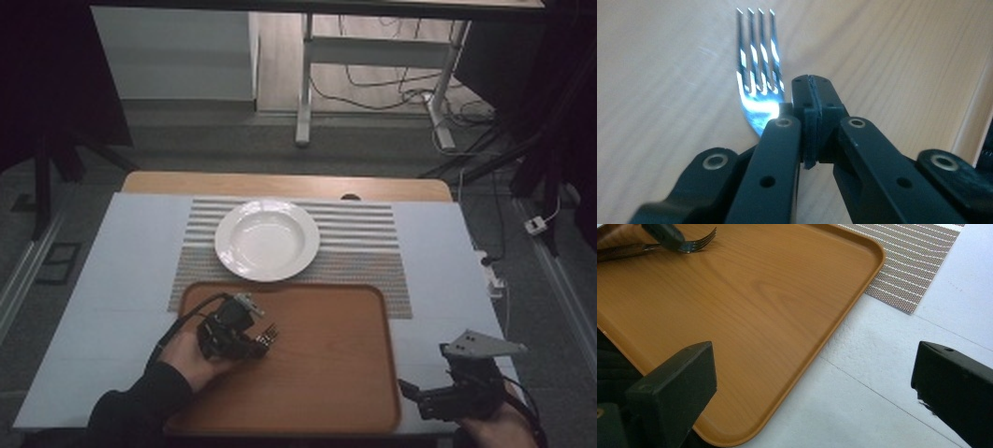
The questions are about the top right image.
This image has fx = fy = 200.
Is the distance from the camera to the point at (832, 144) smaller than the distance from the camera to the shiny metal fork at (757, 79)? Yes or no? Yes.
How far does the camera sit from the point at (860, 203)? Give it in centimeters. 6.5 cm.
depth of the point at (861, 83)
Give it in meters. 0.135 m.
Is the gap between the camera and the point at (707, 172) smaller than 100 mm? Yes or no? Yes.
